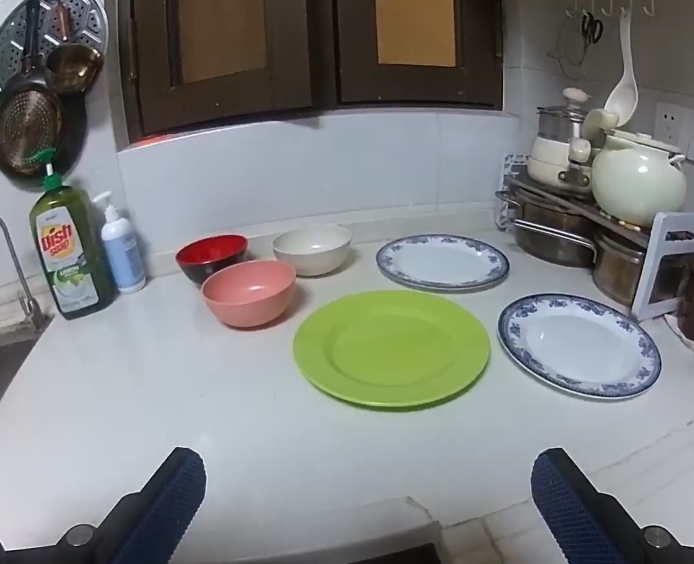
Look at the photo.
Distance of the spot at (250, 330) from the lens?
It's 50.7 centimetres away.
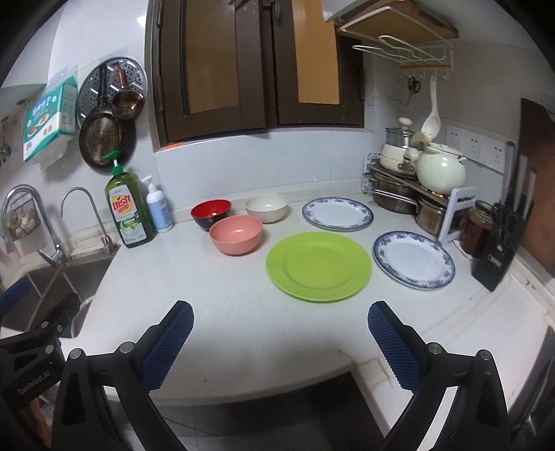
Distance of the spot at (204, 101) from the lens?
It's 55.5 centimetres away.
